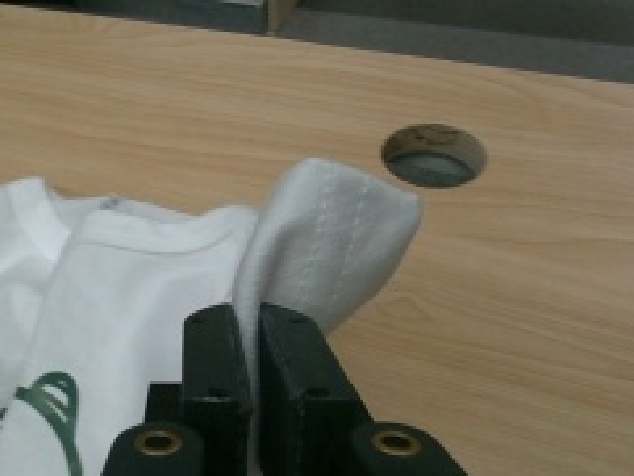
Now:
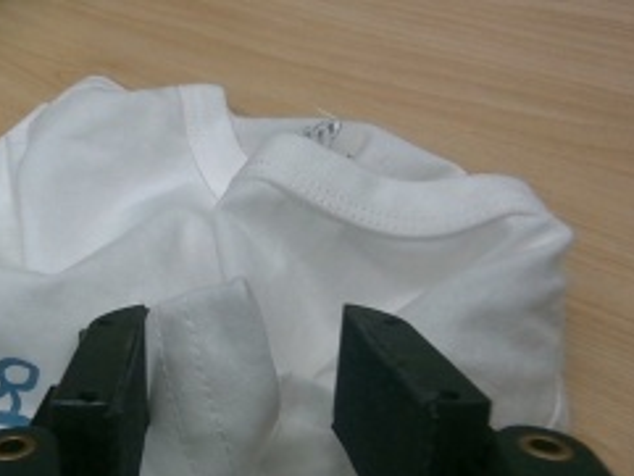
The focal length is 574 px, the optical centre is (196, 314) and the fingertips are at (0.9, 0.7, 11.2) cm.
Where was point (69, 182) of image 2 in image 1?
out of view
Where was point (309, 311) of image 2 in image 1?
[111, 343]
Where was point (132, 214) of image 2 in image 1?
out of view
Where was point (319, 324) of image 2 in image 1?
[111, 354]
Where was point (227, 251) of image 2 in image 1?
[54, 305]
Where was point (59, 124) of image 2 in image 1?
out of view
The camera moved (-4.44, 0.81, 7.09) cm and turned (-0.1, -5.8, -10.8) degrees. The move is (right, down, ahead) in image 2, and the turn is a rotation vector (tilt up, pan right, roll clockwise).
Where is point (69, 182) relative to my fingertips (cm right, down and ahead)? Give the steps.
Same point in image 1: out of view, so can't triangulate
Depth ≈ 18.9 cm
Right of the camera = (x − centre x) × depth ÷ focal length = (69 − 196) × 18.9 ÷ 574 = -4.2 cm
Down from the camera = (y − centre y) × depth ÷ focal length = (182 − 314) × 18.9 ÷ 574 = -4.3 cm
Offset = (right, down, depth) − fingertips = (-4.2, -4.3, 18.9) − (0.9, 0.7, 11.2) = (-5.1, -5.0, 7.7) cm
Would closing now pinch that exact spot? no
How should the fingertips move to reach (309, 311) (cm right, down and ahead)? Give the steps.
Same point in image 1: (111, 343)
Lens distortion: small
Corrected for the turn = (111, 343) rotated by (0.1, 5.8, 10.8) degrees = (166, 331)
Parallax in x = 166 − 309 = -143 px
Pixels from centre = 166 − 196 = -30 px
Depth = (focal length × move right − pixels from centre × move ahead) ÷ parallax = (574 × (-4.44) − (-30) × 7.09) ÷ (-143) = (-2548.56 − (-212.7)) ÷ (-143) = -2335.86 ÷ (-143) = 16.3 cm
Right of the camera = (x − centre x) × depth ÷ focal length = (309 − 196) × 16.3 ÷ 574 = 3.2 cm
Down from the camera = (y − centre y) × depth ÷ focal length = (311 − 314) × 16.3 ÷ 574 = -0.1 cm
Offset = (right, down, depth) − fingertips = (3.2, -0.1, 16.3) − (0.9, 0.7, 11.2) = (2.3, -0.8, 5.1) cm
Would closing now pinch that exact spot? no
